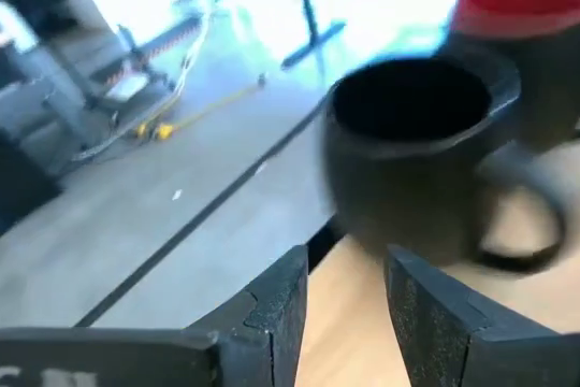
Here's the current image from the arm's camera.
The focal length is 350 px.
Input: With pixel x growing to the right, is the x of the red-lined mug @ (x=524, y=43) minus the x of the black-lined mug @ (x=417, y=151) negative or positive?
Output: positive
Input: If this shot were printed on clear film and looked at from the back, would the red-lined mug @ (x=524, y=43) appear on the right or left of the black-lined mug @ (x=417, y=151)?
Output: left
